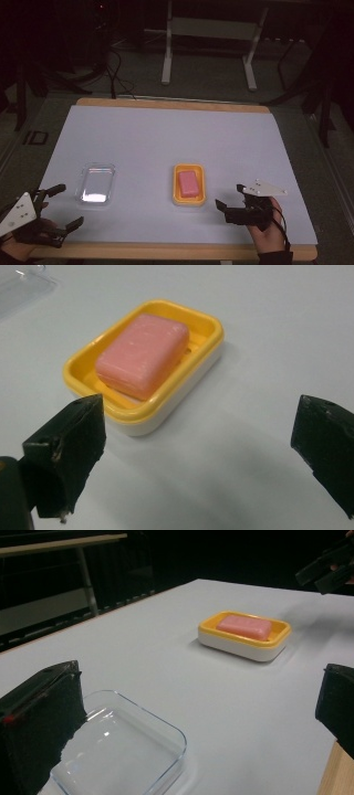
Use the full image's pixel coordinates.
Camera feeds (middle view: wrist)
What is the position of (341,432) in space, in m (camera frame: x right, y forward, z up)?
(0.049, 0.072, -0.010)

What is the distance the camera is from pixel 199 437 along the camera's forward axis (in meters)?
0.188

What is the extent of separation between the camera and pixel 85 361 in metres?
0.207

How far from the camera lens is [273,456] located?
0.576 feet

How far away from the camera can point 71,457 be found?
6.5 centimetres

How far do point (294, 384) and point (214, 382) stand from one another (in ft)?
0.231

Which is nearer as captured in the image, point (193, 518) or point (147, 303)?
point (193, 518)

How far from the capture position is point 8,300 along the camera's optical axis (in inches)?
13.18

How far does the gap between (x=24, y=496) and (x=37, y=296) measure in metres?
0.370

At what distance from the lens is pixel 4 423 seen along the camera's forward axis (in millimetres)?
210

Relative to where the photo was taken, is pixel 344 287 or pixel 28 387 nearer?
pixel 28 387

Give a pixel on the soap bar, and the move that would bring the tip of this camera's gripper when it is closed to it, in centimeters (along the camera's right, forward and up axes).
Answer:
(142,354), offset (-3.5, 7.5, 4.0)

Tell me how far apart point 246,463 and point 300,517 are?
0.149 feet

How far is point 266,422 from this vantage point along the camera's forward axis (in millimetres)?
193

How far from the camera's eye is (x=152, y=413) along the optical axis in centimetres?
16.6

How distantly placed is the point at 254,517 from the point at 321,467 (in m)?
0.089

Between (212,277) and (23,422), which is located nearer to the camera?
(23,422)

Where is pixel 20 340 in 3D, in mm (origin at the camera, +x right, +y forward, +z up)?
(-184, 279, 67)
